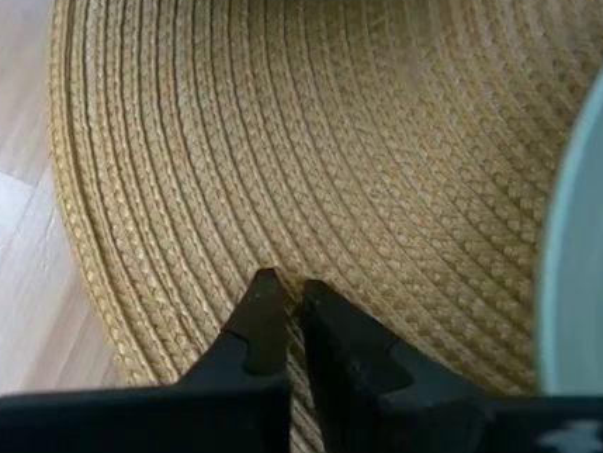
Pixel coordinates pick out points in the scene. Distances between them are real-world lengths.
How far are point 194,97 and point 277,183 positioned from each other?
0.03m

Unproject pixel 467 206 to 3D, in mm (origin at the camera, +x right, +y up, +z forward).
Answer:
(38, 5, 110)

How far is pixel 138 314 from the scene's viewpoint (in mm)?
98

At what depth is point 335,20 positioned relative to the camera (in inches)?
4.72

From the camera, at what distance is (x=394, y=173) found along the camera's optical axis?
0.365ft

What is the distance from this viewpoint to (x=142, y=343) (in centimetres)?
9.7

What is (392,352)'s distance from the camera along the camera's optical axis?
71 mm

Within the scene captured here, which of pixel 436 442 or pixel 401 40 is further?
pixel 401 40

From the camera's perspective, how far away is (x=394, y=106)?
11.6 centimetres

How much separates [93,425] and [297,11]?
113 mm

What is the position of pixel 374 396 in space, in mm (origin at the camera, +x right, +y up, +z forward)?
(9, -22, 59)

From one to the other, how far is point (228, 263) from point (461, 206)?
0.06 metres

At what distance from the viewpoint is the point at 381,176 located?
0.365 ft

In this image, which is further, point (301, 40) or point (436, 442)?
point (301, 40)

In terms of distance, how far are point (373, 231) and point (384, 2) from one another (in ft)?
0.20

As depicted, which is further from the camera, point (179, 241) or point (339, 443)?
point (179, 241)

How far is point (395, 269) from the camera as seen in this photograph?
0.10 m

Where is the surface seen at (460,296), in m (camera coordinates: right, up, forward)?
(0.035, -0.015, 0.104)

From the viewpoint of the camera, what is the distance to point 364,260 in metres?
0.11

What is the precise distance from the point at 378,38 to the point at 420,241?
54 mm

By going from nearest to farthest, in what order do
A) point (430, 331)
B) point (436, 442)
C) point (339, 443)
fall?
1. point (436, 442)
2. point (339, 443)
3. point (430, 331)

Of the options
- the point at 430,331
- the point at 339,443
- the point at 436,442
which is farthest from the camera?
the point at 430,331
